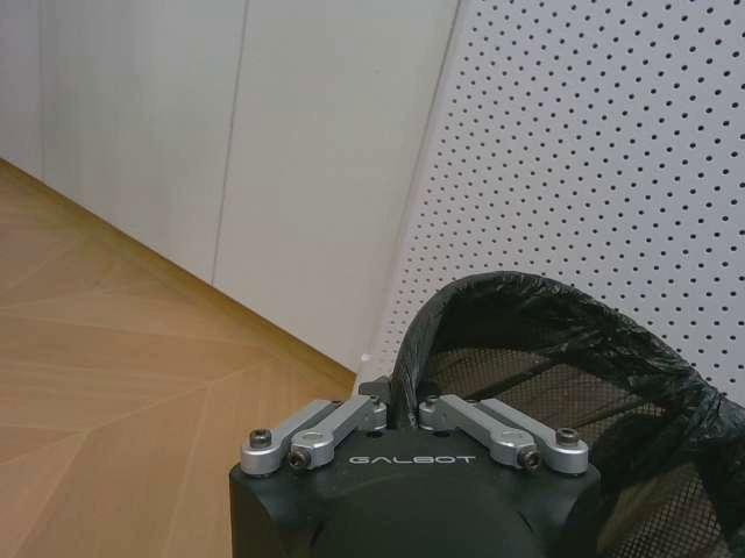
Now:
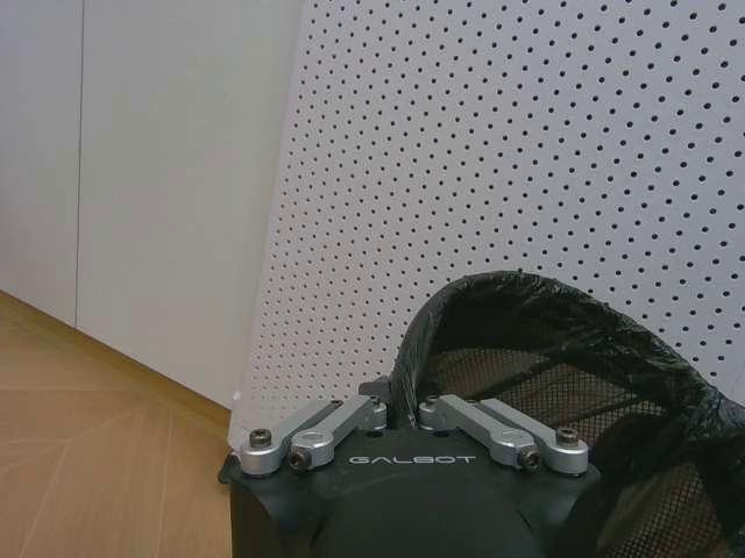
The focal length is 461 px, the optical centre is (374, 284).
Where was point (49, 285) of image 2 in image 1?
[191, 244]
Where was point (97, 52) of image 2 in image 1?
[258, 32]
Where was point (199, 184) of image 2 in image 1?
[345, 157]
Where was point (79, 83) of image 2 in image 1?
[238, 60]
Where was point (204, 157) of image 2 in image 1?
[352, 132]
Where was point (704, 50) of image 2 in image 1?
out of view
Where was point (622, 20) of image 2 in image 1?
out of view
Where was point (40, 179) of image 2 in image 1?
[192, 148]
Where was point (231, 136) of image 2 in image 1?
[381, 113]
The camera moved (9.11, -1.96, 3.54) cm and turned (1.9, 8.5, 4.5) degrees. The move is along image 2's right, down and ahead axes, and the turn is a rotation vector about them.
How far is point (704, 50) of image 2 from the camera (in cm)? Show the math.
In image 1: out of view, so can't triangulate
Estimated depth ≈ 37.2 cm
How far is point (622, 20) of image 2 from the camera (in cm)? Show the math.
In image 1: out of view, so can't triangulate
Estimated depth ≈ 39.0 cm
